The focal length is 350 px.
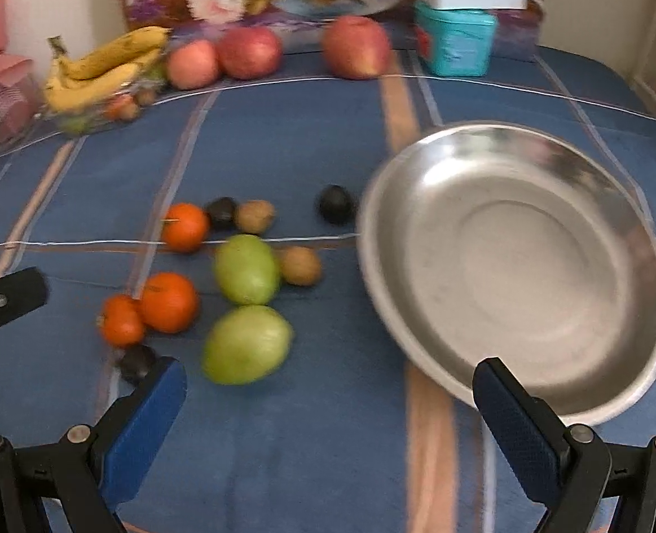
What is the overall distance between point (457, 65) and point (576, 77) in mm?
217

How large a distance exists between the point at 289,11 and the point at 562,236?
41.0cm

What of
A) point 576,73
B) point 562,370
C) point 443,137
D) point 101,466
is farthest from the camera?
point 576,73

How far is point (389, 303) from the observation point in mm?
176

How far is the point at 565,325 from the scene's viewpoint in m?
0.19

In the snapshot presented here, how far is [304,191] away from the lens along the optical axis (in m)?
0.26

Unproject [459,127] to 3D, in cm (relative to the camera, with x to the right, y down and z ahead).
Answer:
(10.4, -11.0, 24.4)

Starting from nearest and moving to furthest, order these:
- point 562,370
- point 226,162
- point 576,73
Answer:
point 562,370
point 226,162
point 576,73

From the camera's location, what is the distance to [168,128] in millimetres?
337

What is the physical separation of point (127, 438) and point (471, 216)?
0.25 m

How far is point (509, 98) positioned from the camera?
0.31 metres

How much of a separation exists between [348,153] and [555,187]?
7.16 inches

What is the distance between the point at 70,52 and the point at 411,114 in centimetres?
63.4

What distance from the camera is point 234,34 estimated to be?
0.34 metres

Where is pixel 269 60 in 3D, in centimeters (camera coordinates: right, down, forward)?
(-6.9, -24.4, 35.4)

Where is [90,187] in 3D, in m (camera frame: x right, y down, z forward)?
(-0.261, -0.086, 0.308)

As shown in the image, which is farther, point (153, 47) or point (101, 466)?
point (153, 47)

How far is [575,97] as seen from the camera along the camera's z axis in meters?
0.32

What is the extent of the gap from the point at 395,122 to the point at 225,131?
166mm

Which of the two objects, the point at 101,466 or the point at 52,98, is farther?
the point at 52,98

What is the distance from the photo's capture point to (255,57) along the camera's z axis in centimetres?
34.4

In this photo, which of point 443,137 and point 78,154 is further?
point 78,154

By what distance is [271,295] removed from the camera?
202mm
